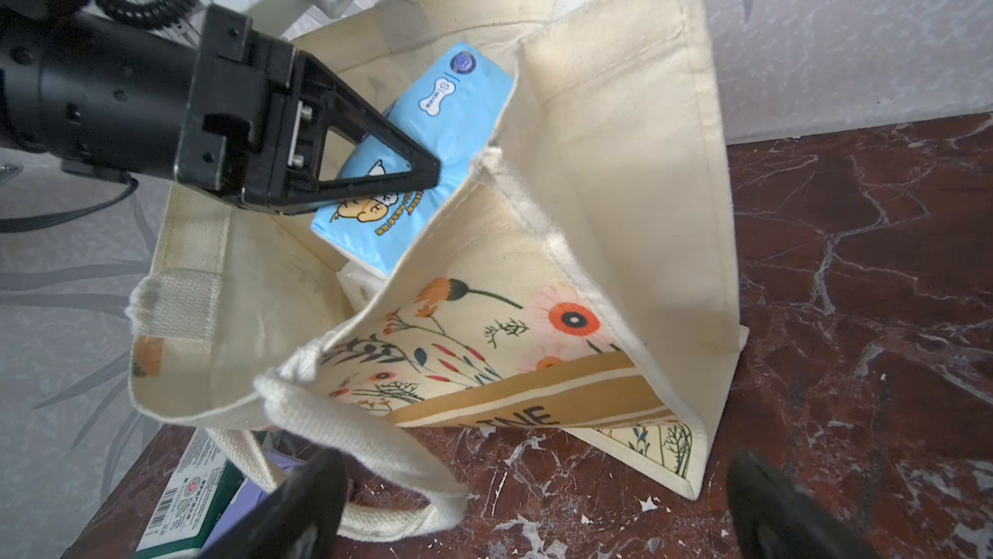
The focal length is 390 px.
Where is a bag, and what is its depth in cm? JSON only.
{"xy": [559, 294], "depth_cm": 16.5}
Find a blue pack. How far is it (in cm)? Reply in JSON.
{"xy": [449, 108], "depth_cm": 22.3}
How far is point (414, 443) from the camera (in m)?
0.155
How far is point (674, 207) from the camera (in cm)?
20.5
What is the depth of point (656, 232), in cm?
21.6
